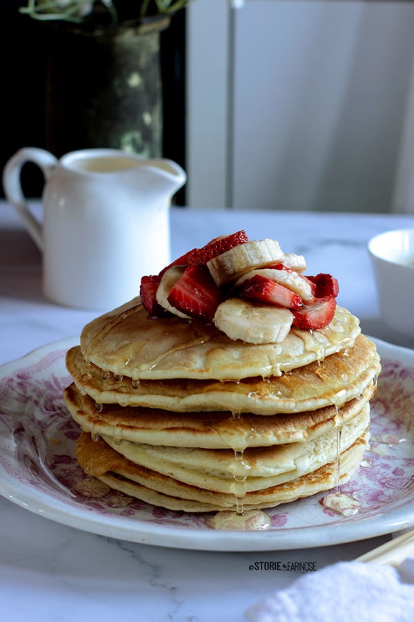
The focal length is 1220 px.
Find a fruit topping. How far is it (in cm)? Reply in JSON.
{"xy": [243, 289], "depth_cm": 49.2}
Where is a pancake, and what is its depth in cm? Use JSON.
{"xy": [224, 386], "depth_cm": 46.9}
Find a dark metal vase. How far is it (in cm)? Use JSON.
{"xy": [104, 88], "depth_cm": 81.8}
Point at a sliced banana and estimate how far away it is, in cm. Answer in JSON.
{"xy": [252, 321], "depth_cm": 47.7}
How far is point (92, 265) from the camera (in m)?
0.720
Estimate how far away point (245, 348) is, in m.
0.478
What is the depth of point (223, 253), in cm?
49.7
